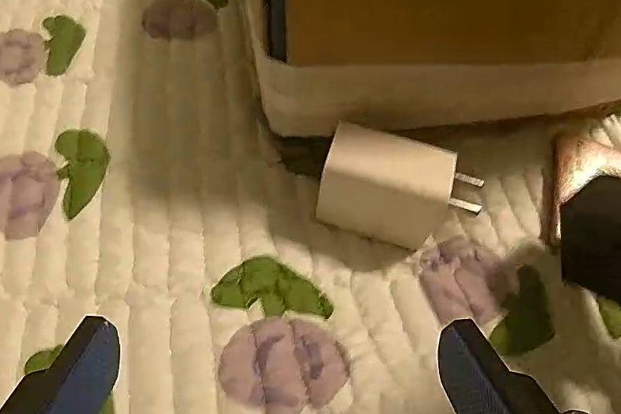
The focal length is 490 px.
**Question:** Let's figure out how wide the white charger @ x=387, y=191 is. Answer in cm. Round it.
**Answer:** 5 centimeters.

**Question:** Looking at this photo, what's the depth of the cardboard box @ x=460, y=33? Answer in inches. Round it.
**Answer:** 6 inches.

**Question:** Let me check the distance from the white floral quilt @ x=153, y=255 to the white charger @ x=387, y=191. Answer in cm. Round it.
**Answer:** 10 centimeters.

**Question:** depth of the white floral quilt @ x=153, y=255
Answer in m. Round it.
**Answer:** 0.19 meters.

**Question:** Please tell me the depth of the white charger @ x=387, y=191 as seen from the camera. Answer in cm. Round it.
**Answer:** 18 centimeters.

